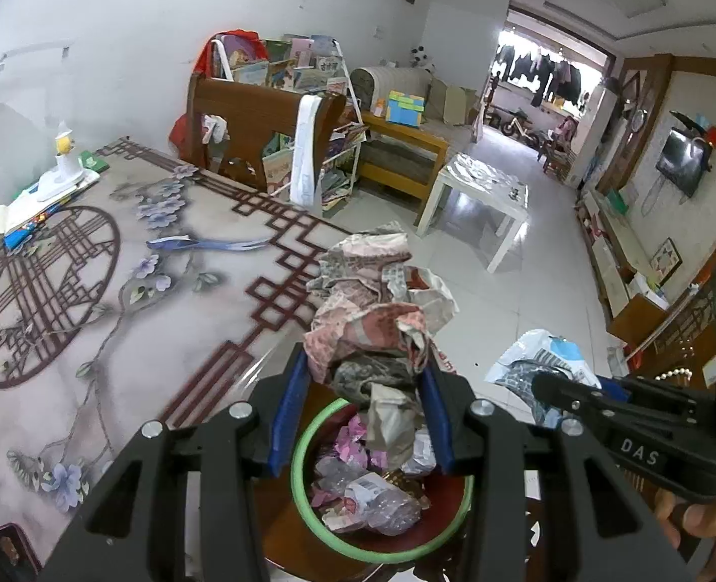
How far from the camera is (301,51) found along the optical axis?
1139 mm

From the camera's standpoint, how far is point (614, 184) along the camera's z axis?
249.3cm

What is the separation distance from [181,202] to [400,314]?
0.554 m

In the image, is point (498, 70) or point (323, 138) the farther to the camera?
point (498, 70)

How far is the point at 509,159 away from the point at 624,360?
319.5 cm

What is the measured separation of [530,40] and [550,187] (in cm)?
289.2

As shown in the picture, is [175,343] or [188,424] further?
[175,343]

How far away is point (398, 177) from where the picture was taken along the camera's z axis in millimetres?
1852

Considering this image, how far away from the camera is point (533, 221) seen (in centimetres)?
241.5

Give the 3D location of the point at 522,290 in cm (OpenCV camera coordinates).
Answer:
(101.2, 0.7, 171.8)

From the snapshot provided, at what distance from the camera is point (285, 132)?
0.519 metres

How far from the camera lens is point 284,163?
1.172m

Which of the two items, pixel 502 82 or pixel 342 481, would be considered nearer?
pixel 342 481

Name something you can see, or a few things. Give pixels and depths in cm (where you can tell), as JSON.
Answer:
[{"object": "crumpled newspaper wad", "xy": [372, 318], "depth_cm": 11.0}, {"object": "green-rimmed bin", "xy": [311, 505]}]

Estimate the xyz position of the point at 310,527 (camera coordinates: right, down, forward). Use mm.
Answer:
(-55, 273, 276)

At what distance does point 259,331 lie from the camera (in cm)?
36.0

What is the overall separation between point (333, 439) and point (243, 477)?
16.26 inches

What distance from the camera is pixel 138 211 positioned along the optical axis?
465 millimetres
